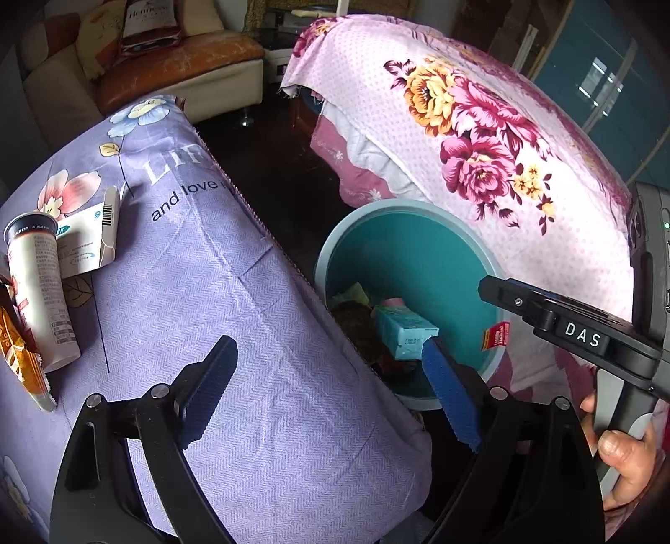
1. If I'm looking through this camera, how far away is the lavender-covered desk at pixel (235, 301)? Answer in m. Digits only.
0.158
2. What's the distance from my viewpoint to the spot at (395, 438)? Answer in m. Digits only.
0.142
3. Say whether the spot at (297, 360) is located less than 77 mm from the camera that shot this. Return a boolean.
False
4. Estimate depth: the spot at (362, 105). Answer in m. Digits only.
0.414
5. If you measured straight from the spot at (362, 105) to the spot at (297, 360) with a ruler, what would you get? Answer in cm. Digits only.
46.5
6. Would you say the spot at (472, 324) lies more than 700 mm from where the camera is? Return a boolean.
False
